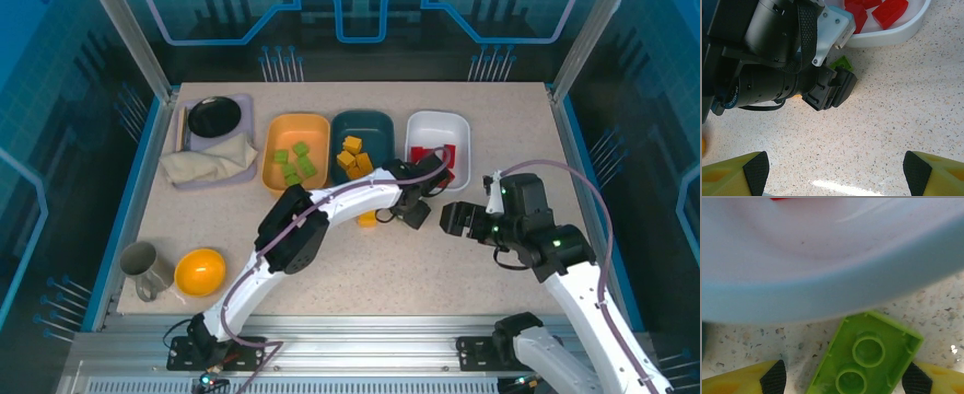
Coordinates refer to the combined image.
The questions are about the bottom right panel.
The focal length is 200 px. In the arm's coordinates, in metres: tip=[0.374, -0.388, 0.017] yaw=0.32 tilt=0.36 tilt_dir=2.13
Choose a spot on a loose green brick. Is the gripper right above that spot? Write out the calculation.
Loose green brick: pixel (858, 375)
Spot straight below the gripper: (845, 370)
Error right in the image: about 0.006 m
Error up in the image: about 0.002 m
Image right, in the arm's axes = (cos(yaw), sin(yaw)) = (cos(0.32), sin(0.32)) = (0.949, 0.315)
Image up, in the arm's axes = (-sin(yaw), cos(yaw)) = (-0.315, 0.949)
Move = error right * image right + error up * image up = 0.006 * (0.949, 0.315) + 0.002 * (-0.315, 0.949) = (0.005, 0.004) m
Target = tip + move = (0.374, -0.388) + (0.005, 0.004) = (0.379, -0.384) m
Length of the move = sqrt(0.005^2 + 0.004^2) = 0.006 m
Lined up (within 0.02 m)? 0.006 < 0.02, so yes
